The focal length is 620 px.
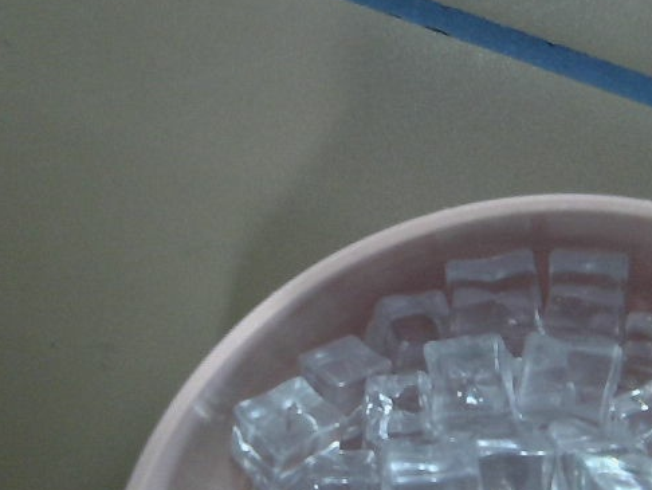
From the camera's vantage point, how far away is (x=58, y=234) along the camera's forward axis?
0.239m

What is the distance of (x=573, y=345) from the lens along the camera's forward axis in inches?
6.40

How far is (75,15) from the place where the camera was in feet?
0.785

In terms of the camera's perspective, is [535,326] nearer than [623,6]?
Yes

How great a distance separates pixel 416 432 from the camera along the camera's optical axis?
0.167 m

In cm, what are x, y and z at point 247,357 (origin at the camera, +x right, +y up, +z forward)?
(-1.9, -2.7, 15.0)

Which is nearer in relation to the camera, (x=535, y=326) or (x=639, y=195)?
(x=535, y=326)

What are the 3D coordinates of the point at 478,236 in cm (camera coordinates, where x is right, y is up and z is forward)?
(3.7, 0.2, 14.8)

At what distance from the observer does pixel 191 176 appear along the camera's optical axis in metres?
0.235

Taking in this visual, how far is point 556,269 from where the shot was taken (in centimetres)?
16.6

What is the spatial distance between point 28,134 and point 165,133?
5.1cm

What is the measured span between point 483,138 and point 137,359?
153 mm

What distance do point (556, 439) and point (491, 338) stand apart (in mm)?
32

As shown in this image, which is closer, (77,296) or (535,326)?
(535,326)

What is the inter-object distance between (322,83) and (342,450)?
13.1 cm

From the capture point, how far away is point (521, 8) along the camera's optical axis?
22.8 cm

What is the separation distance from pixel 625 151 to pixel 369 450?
0.144 metres

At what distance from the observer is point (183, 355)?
0.234m

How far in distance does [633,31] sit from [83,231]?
8.52 inches

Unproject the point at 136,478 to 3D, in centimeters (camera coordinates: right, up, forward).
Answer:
(-4.1, -5.1, 13.5)

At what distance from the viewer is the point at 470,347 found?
165mm
